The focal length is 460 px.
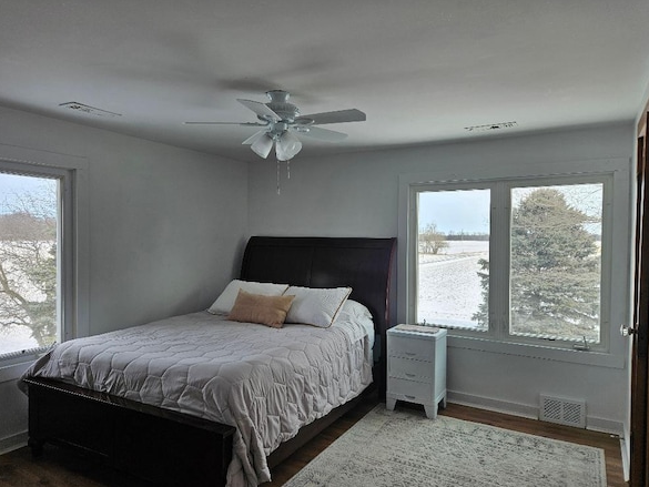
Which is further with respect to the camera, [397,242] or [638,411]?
[397,242]

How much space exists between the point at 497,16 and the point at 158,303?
147 inches

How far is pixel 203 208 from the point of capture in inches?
195

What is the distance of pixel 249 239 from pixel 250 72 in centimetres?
322

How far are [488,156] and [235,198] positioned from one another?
9.18 feet

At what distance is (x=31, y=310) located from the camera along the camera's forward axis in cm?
346

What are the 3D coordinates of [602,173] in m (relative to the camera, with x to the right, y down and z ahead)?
(2.22, -0.56, 3.75)

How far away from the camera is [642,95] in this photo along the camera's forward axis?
289cm

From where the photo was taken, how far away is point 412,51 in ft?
7.32

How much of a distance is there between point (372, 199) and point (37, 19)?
3.37 metres

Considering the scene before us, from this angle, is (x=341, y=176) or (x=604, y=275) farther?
(x=341, y=176)

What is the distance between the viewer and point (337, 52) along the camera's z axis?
2238 millimetres

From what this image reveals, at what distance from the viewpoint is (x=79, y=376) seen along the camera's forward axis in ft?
9.71

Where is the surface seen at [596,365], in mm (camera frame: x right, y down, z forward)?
(2190, 986, 3759)

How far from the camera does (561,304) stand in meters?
3.93

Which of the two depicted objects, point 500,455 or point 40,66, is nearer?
point 40,66

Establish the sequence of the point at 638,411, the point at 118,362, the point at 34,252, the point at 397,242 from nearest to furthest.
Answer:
1. the point at 638,411
2. the point at 118,362
3. the point at 34,252
4. the point at 397,242

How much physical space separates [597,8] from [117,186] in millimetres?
3618

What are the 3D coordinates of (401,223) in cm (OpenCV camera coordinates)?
(76, -20, 460)

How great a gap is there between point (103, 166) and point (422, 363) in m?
3.19

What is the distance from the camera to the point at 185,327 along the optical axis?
3.83 meters

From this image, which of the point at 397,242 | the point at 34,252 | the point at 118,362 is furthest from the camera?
the point at 397,242

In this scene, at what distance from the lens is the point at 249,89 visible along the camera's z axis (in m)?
2.77
